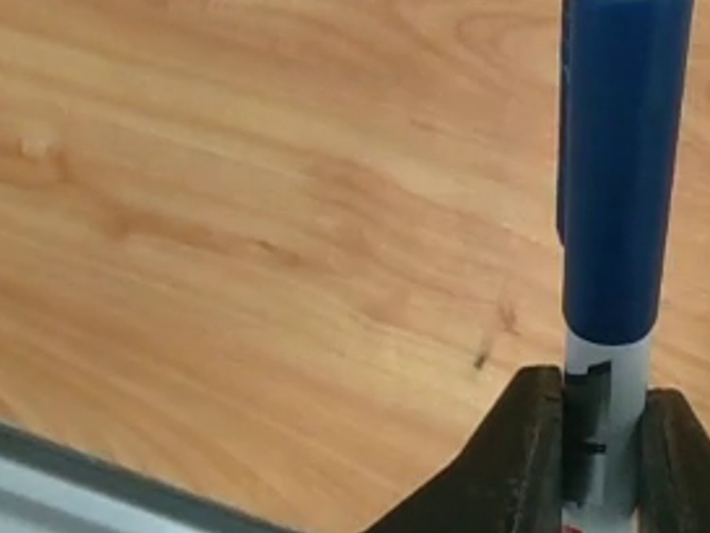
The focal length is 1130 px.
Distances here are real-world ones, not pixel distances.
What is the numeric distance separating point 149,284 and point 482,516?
0.931 ft

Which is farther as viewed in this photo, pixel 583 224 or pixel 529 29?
pixel 529 29

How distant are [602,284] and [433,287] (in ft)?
0.714

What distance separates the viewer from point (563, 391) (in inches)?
5.10

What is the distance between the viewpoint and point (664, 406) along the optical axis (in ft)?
0.399

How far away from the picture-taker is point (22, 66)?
36.8 centimetres

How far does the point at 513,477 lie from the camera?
0.335ft

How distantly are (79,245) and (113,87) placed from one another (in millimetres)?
51

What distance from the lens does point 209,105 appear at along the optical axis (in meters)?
0.349

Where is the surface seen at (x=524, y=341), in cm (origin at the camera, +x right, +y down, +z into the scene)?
(5.0, 2.2, 32.9)

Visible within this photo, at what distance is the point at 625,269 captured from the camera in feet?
0.381

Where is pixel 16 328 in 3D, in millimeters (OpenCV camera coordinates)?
(-103, 20, 387)

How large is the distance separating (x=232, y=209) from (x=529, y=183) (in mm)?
91

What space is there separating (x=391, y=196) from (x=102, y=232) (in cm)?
9.4

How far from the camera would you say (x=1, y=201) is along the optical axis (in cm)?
38.0

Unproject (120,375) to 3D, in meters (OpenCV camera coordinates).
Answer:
(-0.070, 0.034, 0.377)

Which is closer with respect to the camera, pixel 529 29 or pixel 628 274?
pixel 628 274

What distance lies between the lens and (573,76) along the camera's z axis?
106 millimetres

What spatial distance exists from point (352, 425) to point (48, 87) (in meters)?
0.137

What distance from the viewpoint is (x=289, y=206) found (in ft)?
1.136
